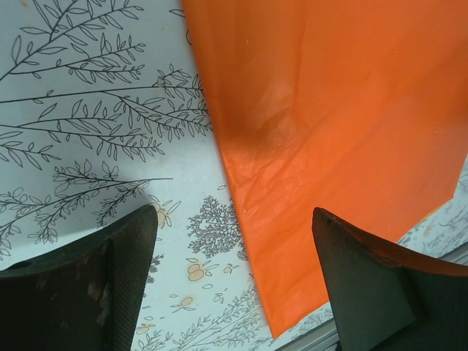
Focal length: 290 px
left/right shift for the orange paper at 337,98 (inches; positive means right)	2.5
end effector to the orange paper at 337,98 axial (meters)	0.072
